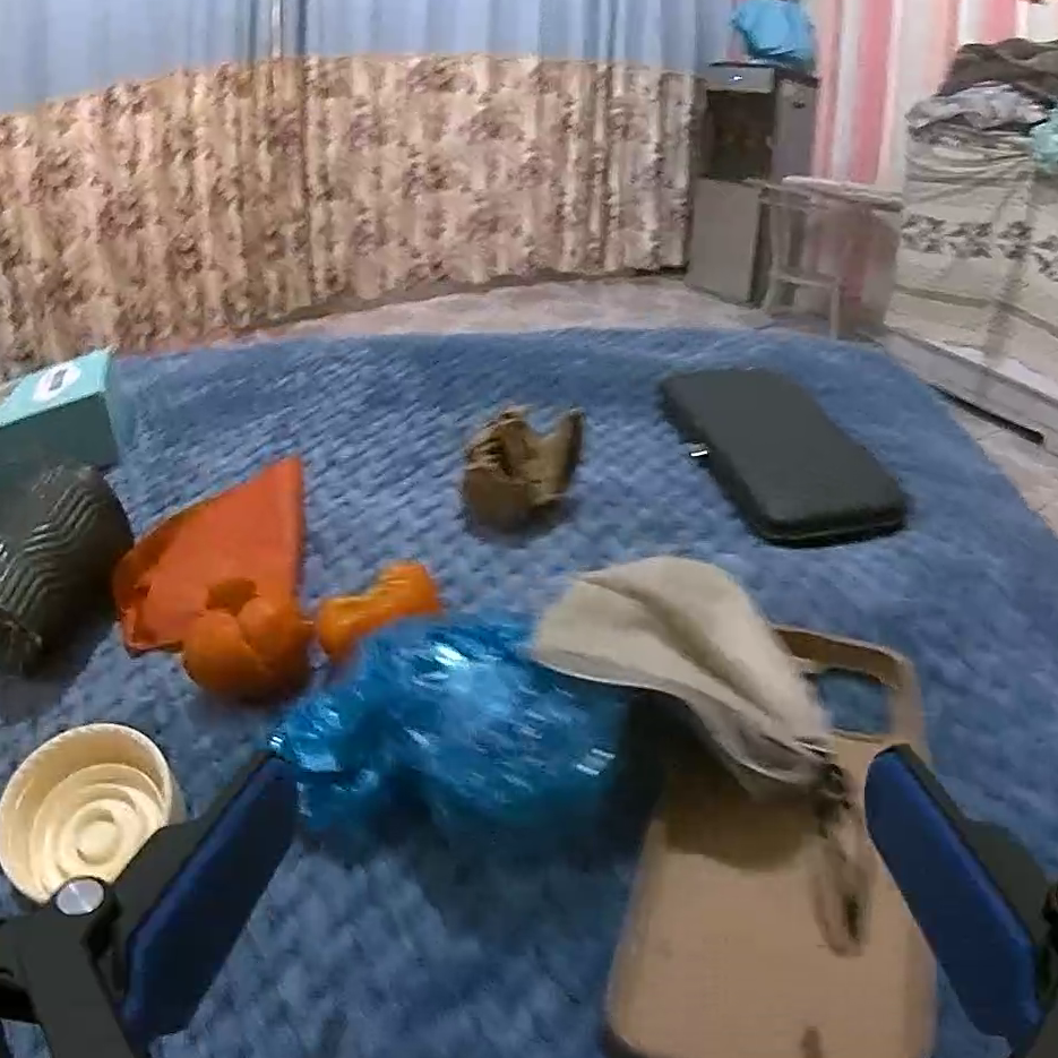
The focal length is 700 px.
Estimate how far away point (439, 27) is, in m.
1.933
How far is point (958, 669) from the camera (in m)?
0.223
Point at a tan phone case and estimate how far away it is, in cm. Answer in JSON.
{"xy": [729, 971], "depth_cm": 13.9}
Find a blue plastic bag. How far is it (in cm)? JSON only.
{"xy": [446, 715], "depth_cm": 15.3}
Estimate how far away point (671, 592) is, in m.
0.199
